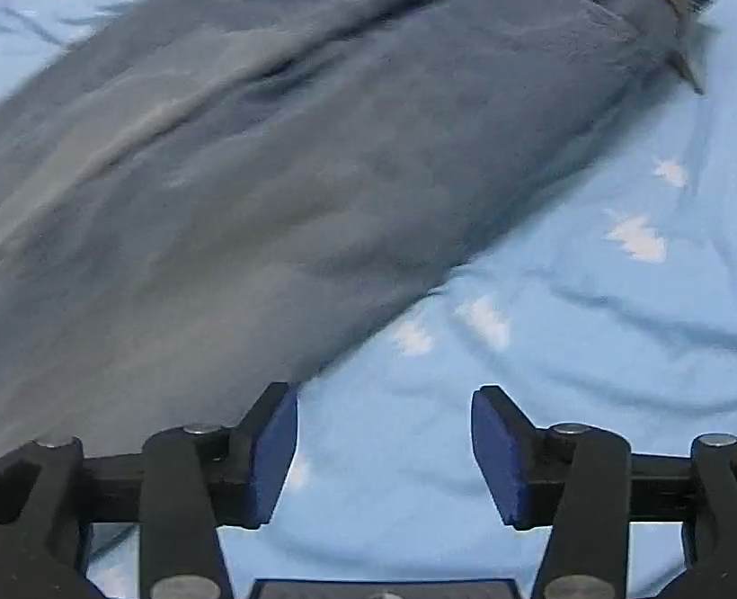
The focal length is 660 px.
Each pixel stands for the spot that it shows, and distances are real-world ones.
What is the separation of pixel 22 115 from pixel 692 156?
59.2 cm

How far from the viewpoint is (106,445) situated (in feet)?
1.280

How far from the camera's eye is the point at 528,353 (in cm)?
35.7

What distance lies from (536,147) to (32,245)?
13.80 inches

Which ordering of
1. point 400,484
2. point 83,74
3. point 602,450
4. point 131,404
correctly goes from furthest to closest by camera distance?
point 83,74
point 131,404
point 400,484
point 602,450

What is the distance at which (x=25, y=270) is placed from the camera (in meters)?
0.433

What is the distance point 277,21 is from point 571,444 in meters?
0.481

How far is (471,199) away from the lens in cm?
37.8

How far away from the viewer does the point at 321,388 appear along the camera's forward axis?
1.252 ft

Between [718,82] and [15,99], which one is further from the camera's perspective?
[15,99]

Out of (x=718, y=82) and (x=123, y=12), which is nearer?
(x=718, y=82)

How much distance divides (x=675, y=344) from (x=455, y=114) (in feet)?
0.606

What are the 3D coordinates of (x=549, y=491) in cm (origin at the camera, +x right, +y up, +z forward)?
(2.6, -2.8, 9.0)

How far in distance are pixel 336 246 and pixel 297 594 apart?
346mm

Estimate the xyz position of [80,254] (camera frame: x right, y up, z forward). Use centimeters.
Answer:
(-20.2, 2.9, 43.7)

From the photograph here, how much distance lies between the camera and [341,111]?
1.345ft

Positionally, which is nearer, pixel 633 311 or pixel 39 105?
pixel 633 311

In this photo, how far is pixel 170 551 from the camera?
67mm

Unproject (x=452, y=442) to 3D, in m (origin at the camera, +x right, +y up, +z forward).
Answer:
(0.044, -0.077, 0.348)

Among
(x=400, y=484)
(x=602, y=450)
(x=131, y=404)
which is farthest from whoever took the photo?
(x=131, y=404)

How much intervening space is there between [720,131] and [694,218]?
0.071 meters

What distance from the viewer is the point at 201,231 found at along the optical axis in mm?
424

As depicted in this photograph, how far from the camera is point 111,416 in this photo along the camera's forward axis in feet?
1.308
